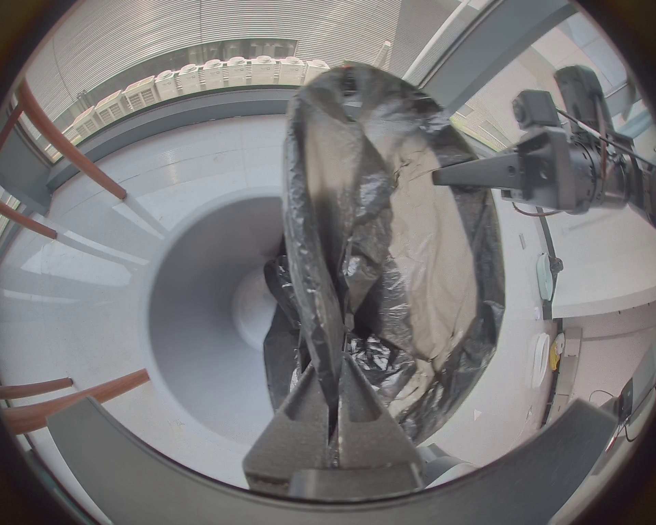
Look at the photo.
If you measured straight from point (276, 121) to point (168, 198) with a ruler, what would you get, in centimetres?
Somewhere around 36.1 centimetres.
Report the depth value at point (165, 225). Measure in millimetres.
That's 293 millimetres.
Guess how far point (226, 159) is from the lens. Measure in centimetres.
Roughly 35.9 centimetres.
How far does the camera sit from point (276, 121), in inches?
Approximately 16.6 inches.
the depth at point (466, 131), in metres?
Approximately 0.728 metres.
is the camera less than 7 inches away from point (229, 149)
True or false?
false
